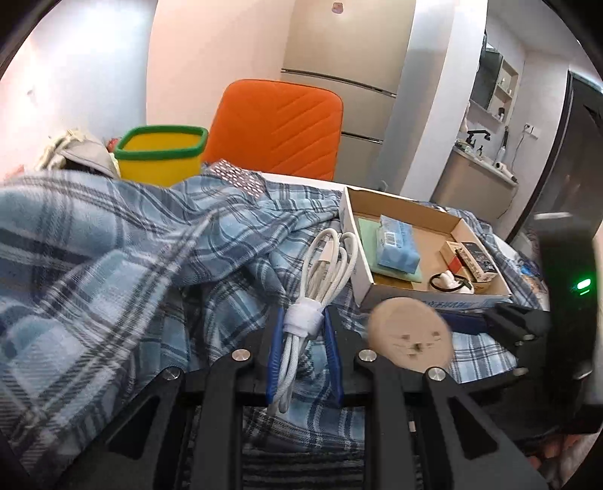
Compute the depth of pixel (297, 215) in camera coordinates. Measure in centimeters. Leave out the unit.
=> 30.8
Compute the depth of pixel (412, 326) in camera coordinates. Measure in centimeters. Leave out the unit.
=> 15.6
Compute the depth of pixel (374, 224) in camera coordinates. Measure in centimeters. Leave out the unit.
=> 28.8
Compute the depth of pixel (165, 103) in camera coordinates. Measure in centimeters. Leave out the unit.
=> 112.4
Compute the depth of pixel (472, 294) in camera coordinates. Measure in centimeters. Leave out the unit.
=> 20.7
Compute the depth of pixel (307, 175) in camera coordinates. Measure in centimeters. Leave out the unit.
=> 58.9
